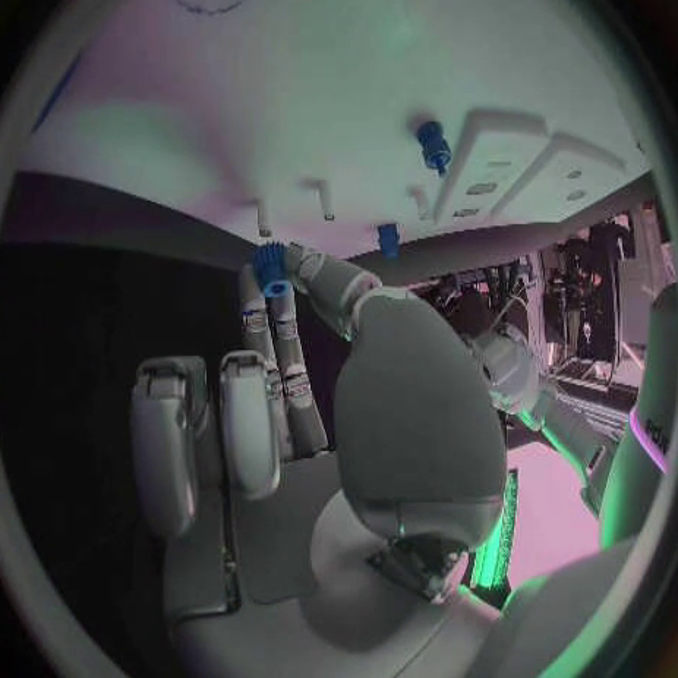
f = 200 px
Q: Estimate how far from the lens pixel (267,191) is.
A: The camera is 4.0 inches from pixel (267,191).
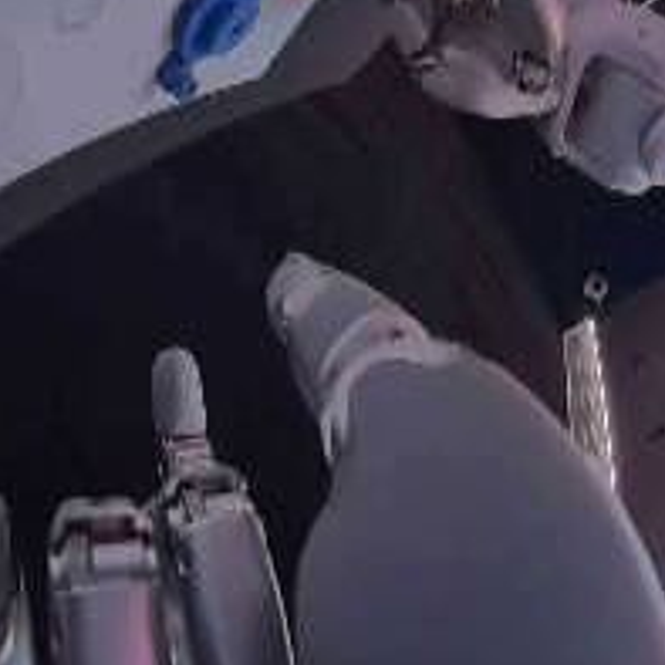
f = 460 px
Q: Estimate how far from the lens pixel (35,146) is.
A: The camera is 7.9 inches from pixel (35,146).
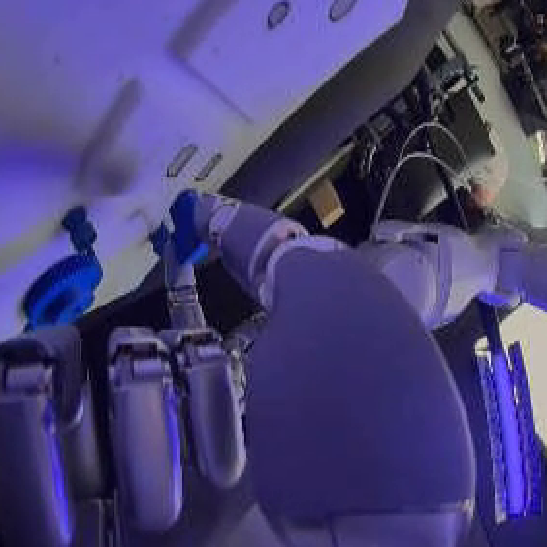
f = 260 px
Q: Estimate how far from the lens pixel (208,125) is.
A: The camera is 5.6 inches from pixel (208,125).
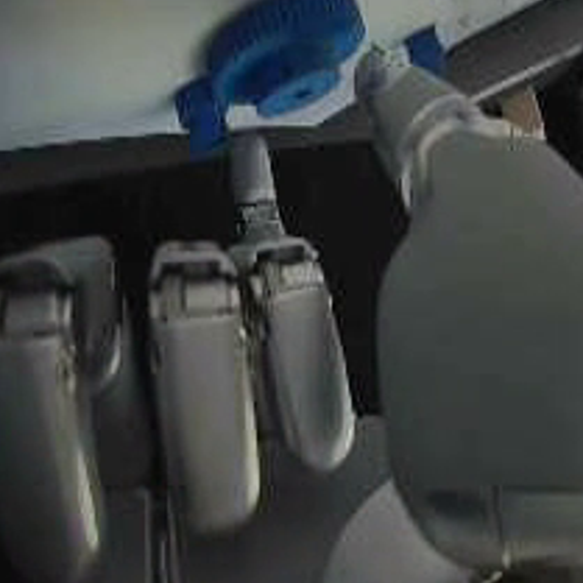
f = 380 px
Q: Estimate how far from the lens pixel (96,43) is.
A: The camera is 3.5 inches from pixel (96,43).
